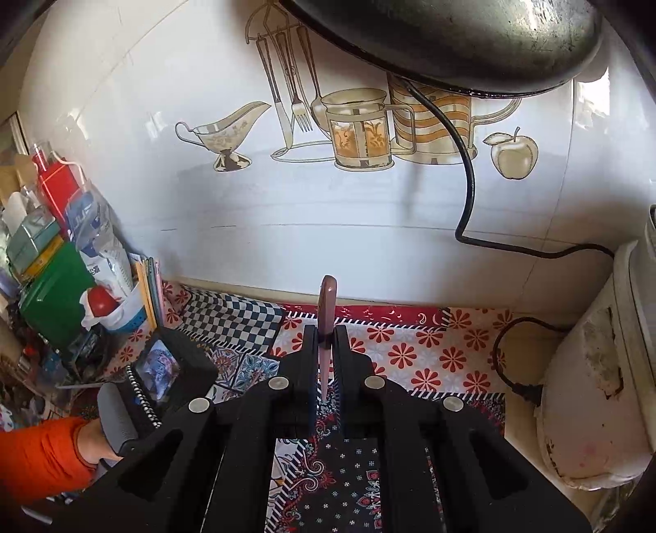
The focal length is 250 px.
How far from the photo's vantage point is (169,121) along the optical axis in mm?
224

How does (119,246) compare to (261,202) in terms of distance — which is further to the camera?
(119,246)

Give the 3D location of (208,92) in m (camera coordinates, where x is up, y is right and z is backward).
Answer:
(0.179, -0.113, -0.190)

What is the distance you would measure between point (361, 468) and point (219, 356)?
11.12 inches

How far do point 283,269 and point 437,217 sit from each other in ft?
0.724

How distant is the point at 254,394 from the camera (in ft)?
0.234

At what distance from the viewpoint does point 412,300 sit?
319 mm

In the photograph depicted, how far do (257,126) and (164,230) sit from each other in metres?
0.291

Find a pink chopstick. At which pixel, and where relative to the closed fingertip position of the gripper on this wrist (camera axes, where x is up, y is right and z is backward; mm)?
(326, 311), offset (18, 2, 18)

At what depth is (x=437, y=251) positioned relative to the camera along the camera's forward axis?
0.827ft

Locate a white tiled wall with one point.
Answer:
(328, 204)

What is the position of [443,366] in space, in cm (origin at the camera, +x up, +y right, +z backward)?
(-12.9, 16.6, -29.5)

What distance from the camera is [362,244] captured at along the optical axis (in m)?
0.281

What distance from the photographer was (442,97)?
14.4 centimetres

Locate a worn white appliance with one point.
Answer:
(594, 389)

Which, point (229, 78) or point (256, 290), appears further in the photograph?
point (256, 290)

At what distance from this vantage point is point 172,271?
0.493 meters

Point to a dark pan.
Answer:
[451, 37]

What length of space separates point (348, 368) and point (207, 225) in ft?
1.063

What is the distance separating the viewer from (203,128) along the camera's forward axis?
0.735 ft

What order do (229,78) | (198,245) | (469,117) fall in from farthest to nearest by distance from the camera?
1. (198,245)
2. (229,78)
3. (469,117)
